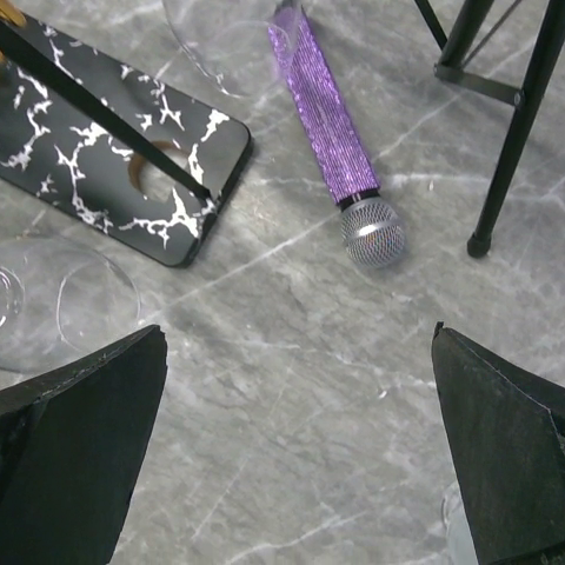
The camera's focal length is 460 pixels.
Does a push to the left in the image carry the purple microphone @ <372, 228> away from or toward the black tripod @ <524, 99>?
away from

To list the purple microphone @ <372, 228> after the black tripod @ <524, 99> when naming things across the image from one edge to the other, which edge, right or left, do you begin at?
right

